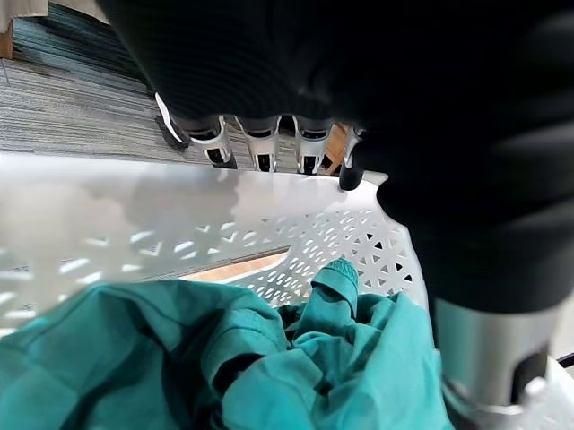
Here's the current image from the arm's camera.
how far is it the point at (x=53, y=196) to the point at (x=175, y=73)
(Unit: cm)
4.2 cm.
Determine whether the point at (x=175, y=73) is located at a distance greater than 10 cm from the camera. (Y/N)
N.
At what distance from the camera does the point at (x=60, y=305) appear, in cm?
9.3 cm.
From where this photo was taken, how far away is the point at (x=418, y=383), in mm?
134 mm.
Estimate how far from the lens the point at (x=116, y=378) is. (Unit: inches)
3.8 in.
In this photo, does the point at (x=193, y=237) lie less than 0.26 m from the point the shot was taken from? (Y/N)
Y.
